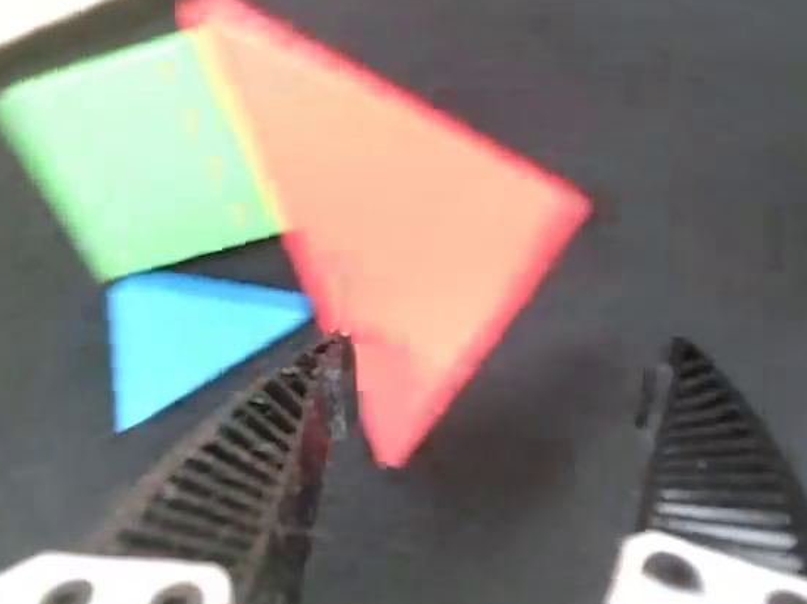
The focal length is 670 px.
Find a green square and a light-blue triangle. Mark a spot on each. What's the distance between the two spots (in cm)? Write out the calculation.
Green square: pixel (138, 147), depth ~ 11.7 cm
Light-blue triangle: pixel (183, 340), depth ~ 13.3 cm
Difference in the image plane ~ 3.5 cm
Depth difference = 13.3 - 11.7 = 1.6 cm
Straight-line distance = sqrt(difference in the image plane**2 + depth difference**2) = sqrt(3.5**2 + 1.6**2) = 3.8 cm
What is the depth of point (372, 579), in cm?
17.8
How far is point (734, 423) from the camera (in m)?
0.096
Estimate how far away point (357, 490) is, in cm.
16.3
